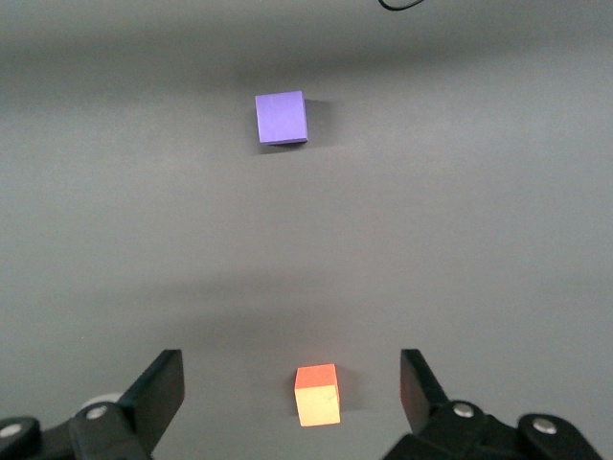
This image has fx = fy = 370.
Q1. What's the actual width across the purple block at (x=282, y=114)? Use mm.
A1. That'd be about 63 millimetres.

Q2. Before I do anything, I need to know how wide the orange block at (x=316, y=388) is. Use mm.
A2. Just about 62 millimetres.

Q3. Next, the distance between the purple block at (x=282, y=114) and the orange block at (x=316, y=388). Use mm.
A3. Around 390 millimetres, point to point.

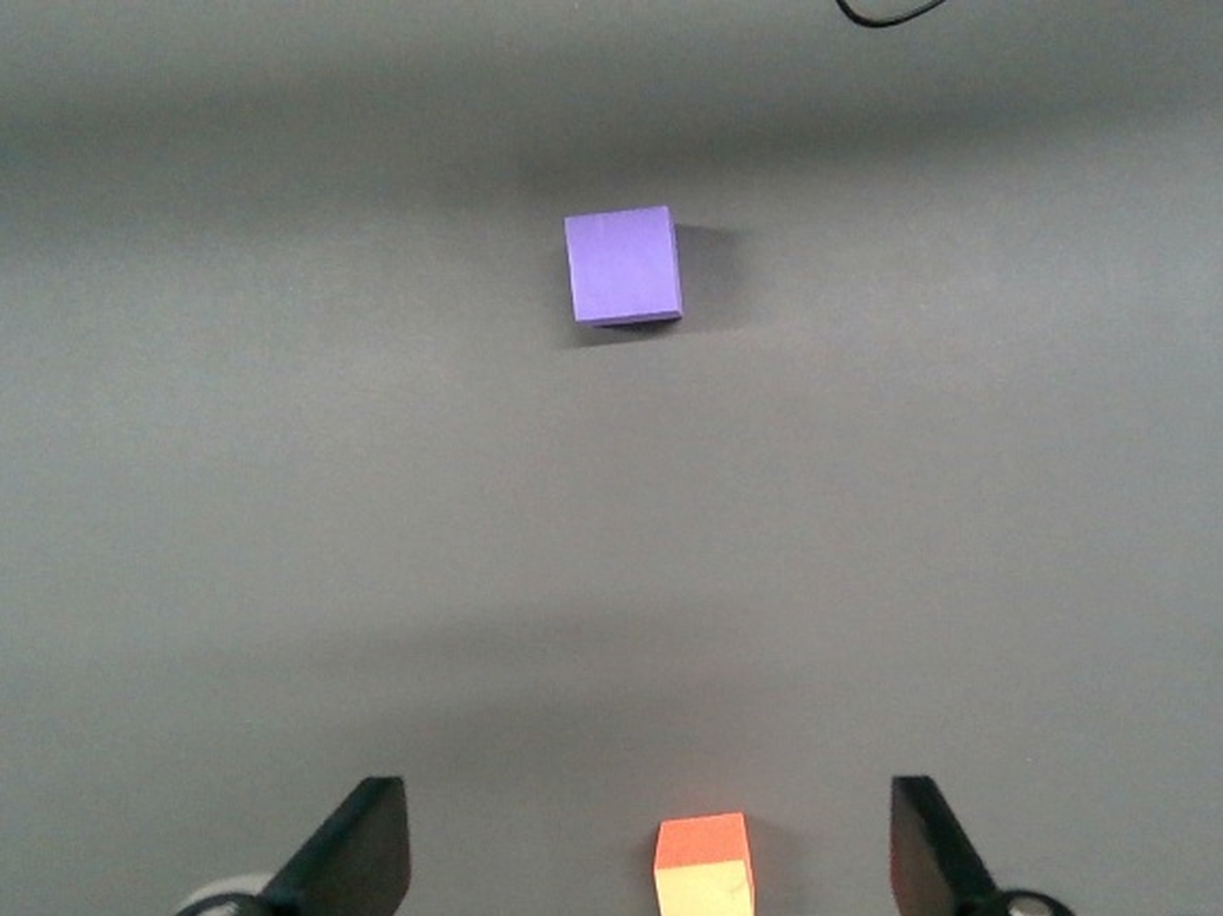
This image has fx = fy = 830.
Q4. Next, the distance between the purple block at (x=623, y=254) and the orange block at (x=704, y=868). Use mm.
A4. Around 393 millimetres, point to point.

